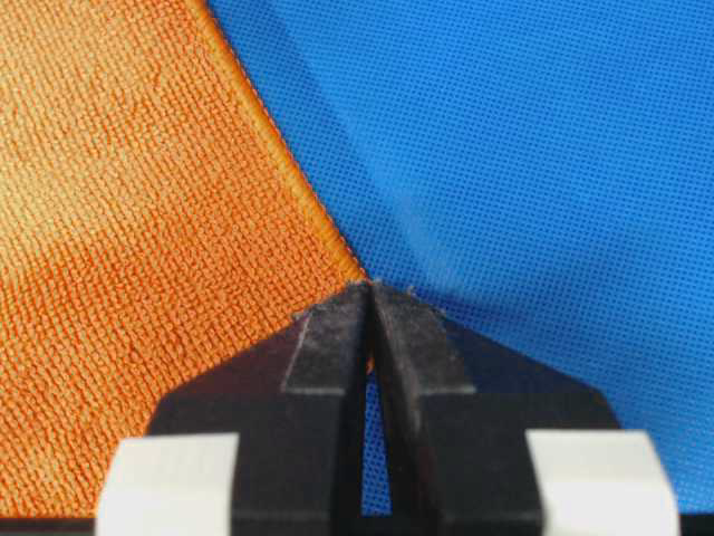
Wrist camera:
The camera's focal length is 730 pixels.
Any orange towel in view? Write 1 for yes and 0 for no. -> 1
